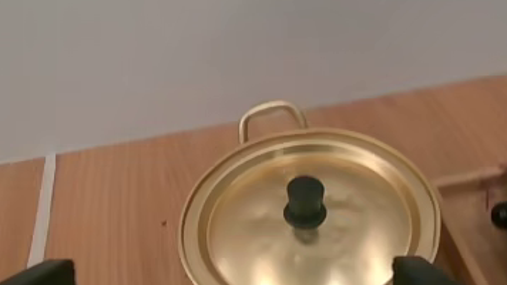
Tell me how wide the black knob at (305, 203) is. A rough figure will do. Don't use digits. two centimetres
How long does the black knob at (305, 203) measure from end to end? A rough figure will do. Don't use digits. three centimetres
